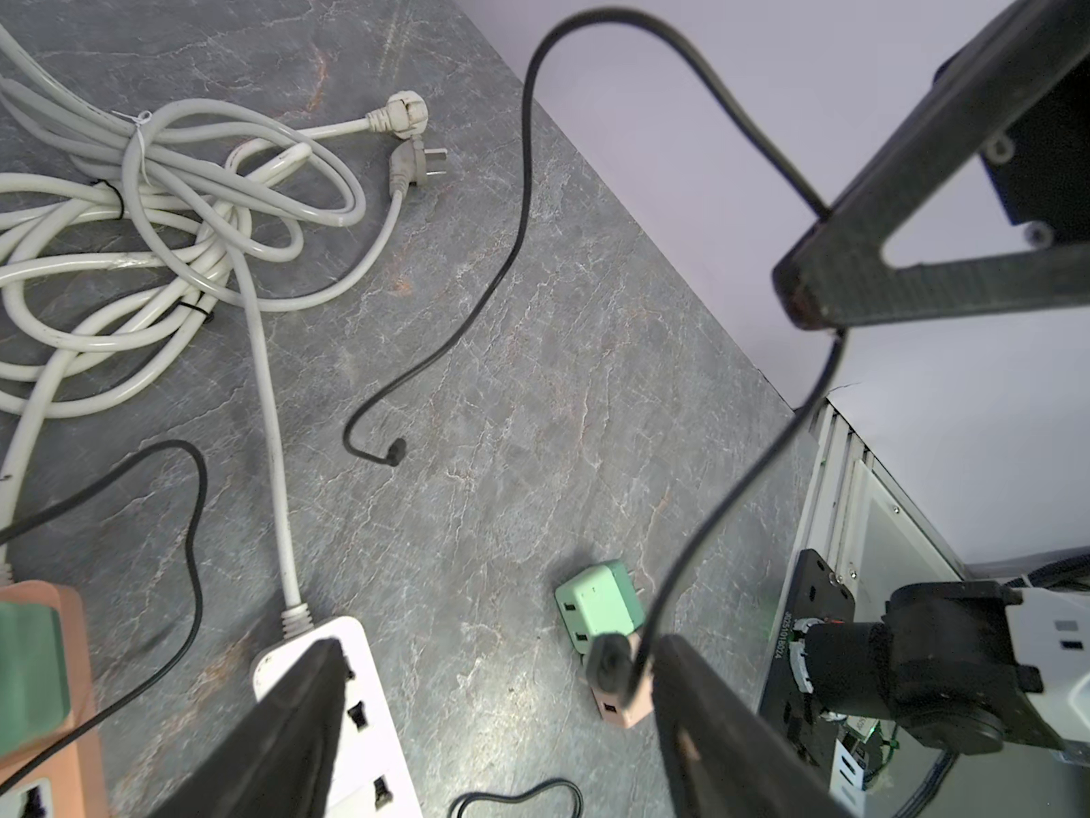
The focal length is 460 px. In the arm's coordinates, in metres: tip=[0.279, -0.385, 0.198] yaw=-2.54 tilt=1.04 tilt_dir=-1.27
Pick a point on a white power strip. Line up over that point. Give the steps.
White power strip: at (373, 791)
Going straight down, the gripper lands at: (336, 666)
Offset right in the image ≈ 0.019 m
Offset up in the image ≈ -0.045 m
Image right, in the arm's axes = (cos(yaw), sin(yaw)) = (cos(-2.54), sin(-2.54)) = (-0.824, -0.566)
Image up, in the arm's axes = (-sin(yaw), cos(yaw)) = (0.566, -0.824)
Move = offset right × image right + offset up × image up = 0.019 × (-0.824, -0.566) + (-0.045) × (0.566, -0.824) = (-0.041, 0.026) m
Target = tip + move = (0.279, -0.385) + (-0.041, 0.026) = (0.238, -0.359) m
Length of the move = √((-0.041)² + 0.026²) = 0.049 m
Lined up already (within 0.02 m)? 0.049 ≥ 0.02, so no
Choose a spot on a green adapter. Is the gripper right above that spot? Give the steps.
Green adapter: at (596, 598)
Going straight down, the gripper lands at: (336, 666)
Offset right in the image ≈ 0.149 m
Offset up in the image ≈ 0.036 m
Image right, in the arm's axes = (cos(yaw), sin(yaw)) = (cos(-2.54), sin(-2.54)) = (-0.824, -0.566)
Image up, in the arm's axes = (-sin(yaw), cos(yaw)) = (0.566, -0.824)
Move = offset right × image right + offset up × image up = 0.149 × (-0.824, -0.566) + 0.036 × (0.566, -0.824) = (-0.102, -0.114) m
Target = tip + move = (0.279, -0.385) + (-0.102, -0.114) = (0.177, -0.499) m
Length of the move = √((-0.102)² + (-0.114)²) = 0.153 m
Lined up (within 0.02 m)? 0.153 ≥ 0.02, so no
